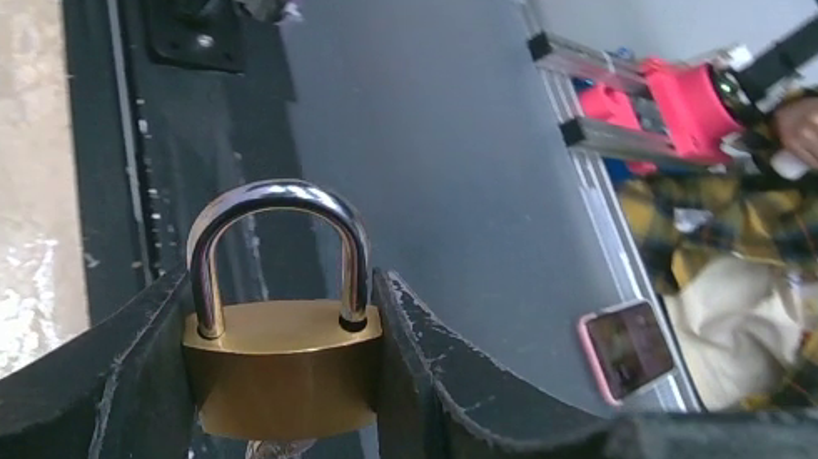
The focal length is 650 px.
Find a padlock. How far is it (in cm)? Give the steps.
Position in the image: (281, 369)
Edges: (282, 181), (282, 441)
Size in the image = 441 - 181 = 260 px
Actual size ≈ 4.9 cm
Depth = focal length · actual size / size in the image = 650 · 4.9 / 260 = 12.3 cm
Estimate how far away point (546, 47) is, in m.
0.769
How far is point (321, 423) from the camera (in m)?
0.119
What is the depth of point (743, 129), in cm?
90.7
